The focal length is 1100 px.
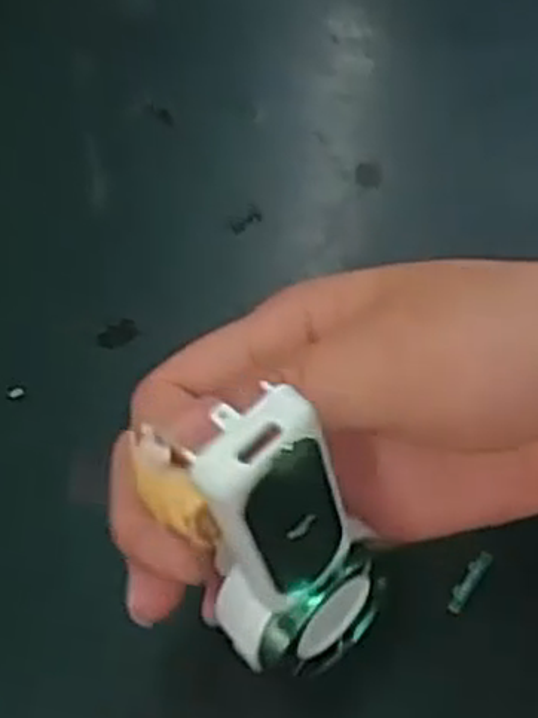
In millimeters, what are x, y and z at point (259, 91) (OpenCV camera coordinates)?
(-3, -95, 393)

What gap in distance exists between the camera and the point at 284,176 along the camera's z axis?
37.8 cm

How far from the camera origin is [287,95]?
0.391 m

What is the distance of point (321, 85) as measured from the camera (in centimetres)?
39.0

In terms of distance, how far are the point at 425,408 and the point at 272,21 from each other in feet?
0.786

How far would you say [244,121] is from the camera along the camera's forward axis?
388 millimetres

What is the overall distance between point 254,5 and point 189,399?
0.793ft

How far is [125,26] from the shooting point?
0.414 m

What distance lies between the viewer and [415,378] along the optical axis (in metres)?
0.215

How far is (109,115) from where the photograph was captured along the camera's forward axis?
0.387m

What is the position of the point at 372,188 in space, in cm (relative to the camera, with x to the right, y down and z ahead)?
(3.4, -5.7, 36.8)

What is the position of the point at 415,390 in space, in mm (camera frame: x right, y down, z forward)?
(29, 6, 215)

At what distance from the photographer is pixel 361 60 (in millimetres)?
396

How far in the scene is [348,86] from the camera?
39.1 cm
